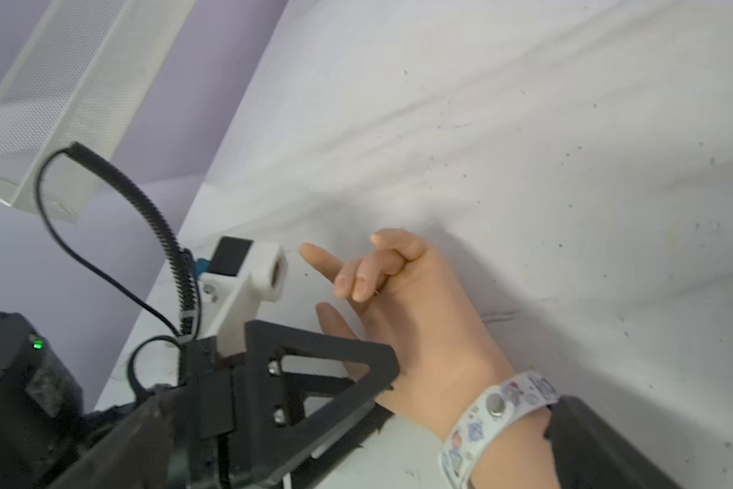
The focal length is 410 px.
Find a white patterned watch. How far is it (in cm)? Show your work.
Pixel: (527, 392)
Edges: (445, 476), (540, 374)
Size in pixels = sqrt((540 - 445)^2 + (476 - 374)^2) = 139 px
Real size ≈ 6.4 cm
Distance from the camera = focal length * real size / size in pixels = 410 * 6.4 / 139 = 18.9 cm
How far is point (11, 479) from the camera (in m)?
0.168
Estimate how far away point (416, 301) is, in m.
0.239
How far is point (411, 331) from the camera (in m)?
0.234
